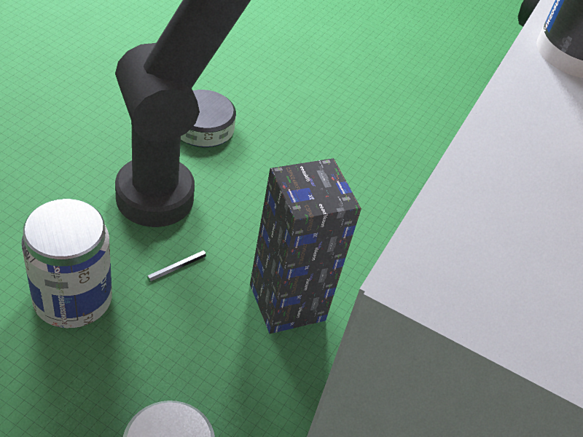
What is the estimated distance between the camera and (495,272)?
449mm

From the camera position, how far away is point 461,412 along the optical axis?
1.469 feet

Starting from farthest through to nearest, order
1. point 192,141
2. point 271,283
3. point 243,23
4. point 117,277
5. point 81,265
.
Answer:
point 243,23
point 192,141
point 117,277
point 271,283
point 81,265

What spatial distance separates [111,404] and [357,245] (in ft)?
1.155

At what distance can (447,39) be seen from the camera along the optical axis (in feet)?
4.141

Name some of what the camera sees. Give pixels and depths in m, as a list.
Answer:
- jar (68, 262): 0.718 m

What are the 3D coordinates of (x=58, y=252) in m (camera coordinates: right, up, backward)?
(-0.219, -0.032, -0.715)

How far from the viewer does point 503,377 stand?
1.344 ft

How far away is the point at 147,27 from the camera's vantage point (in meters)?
1.166

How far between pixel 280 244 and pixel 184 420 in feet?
0.621

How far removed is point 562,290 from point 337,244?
319mm

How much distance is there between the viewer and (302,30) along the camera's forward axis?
1220 millimetres

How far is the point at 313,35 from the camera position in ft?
3.987

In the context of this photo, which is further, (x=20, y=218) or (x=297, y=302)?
(x=20, y=218)

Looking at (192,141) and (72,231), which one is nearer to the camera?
(72,231)

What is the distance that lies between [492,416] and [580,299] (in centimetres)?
8.6

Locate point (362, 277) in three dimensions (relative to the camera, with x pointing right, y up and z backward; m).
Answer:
(0.084, -0.070, -0.901)

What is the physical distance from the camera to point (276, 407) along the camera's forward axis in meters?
0.773
